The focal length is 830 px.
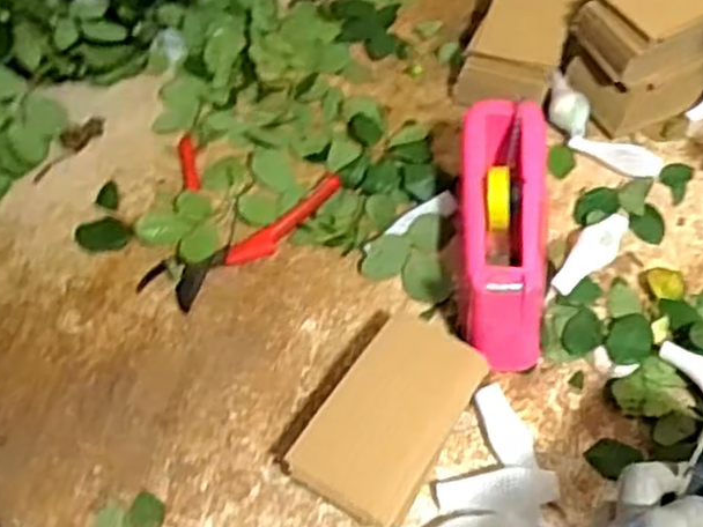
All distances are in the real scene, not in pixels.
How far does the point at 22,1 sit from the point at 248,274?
342 millimetres

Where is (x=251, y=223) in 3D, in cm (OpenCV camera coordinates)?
(-8.5, -3.6, 76.3)

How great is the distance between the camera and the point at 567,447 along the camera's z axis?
2.060 feet

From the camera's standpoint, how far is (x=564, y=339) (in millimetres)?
667

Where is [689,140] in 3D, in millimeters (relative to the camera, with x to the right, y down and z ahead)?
(326, -119, 757)

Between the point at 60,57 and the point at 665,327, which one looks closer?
the point at 665,327

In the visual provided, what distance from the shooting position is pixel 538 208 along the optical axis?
646mm

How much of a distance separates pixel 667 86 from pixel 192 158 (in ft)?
1.475

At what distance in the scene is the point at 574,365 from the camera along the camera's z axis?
0.655 metres

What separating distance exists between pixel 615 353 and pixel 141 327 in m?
0.390

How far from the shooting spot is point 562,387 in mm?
650

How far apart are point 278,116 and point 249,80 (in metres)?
0.053

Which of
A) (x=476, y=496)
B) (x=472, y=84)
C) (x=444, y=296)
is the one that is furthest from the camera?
(x=472, y=84)

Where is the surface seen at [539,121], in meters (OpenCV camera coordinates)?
(0.155, -0.117, 0.668)

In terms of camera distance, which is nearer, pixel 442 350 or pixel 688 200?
pixel 442 350

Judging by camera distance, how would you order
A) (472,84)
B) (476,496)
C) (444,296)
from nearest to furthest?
1. (476,496)
2. (444,296)
3. (472,84)

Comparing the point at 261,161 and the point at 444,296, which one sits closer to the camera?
the point at 444,296

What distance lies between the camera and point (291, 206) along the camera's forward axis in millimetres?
771

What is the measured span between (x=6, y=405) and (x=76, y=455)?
7.9cm

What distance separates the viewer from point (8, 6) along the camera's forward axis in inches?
32.05

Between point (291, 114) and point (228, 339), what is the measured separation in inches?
9.43

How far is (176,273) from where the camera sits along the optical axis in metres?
0.744

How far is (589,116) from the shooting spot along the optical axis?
2.500ft
